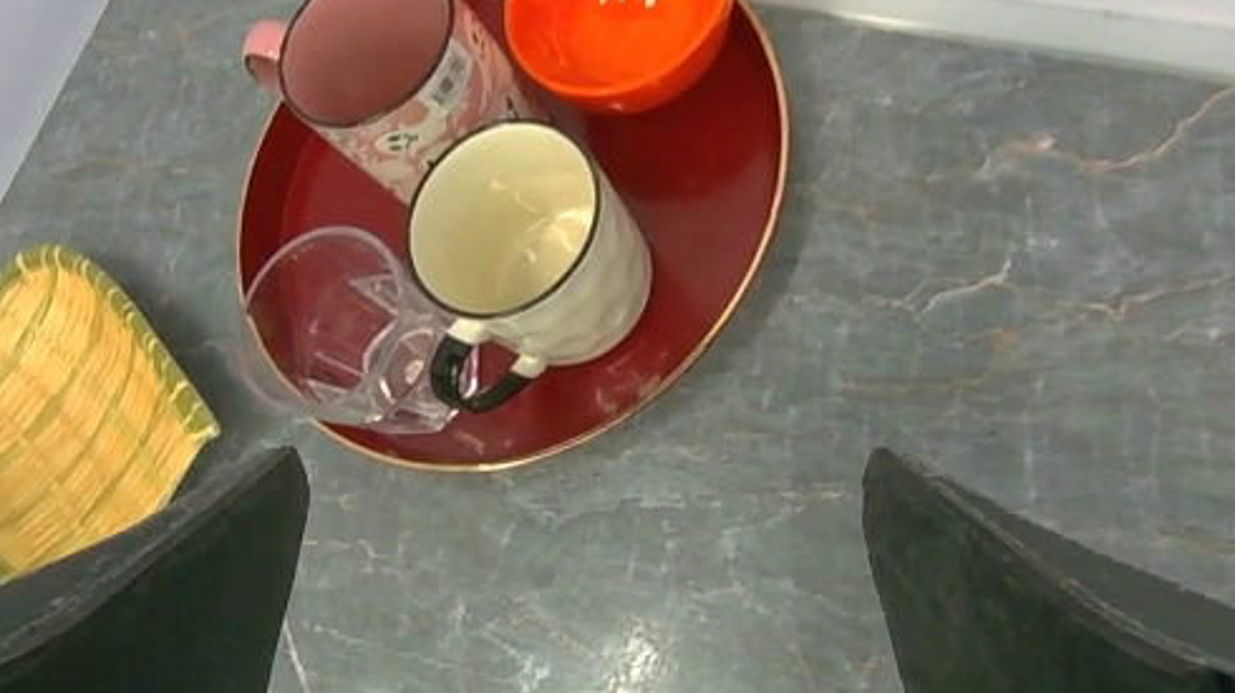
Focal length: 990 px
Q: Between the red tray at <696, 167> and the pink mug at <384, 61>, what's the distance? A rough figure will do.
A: Roughly 6 in.
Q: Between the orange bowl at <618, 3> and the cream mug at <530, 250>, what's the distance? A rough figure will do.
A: Roughly 5 in.
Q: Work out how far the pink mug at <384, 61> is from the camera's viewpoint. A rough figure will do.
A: Roughly 16 in.
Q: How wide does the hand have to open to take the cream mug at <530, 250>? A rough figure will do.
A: Roughly 3 in.
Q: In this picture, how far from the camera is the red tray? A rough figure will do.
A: Roughly 19 in.
